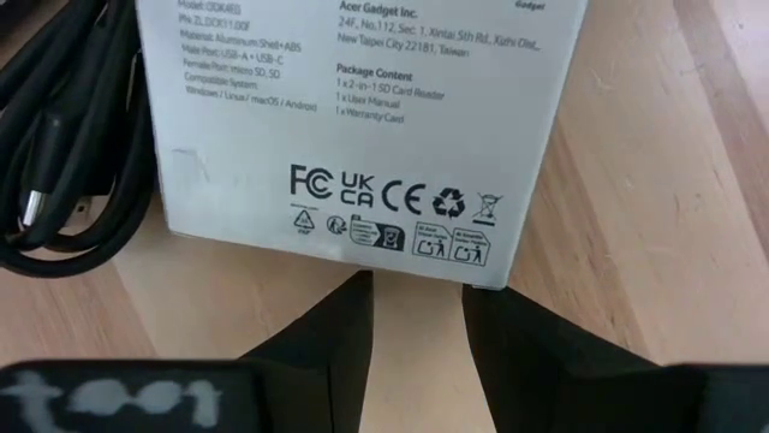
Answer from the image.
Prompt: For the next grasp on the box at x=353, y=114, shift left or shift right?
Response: left

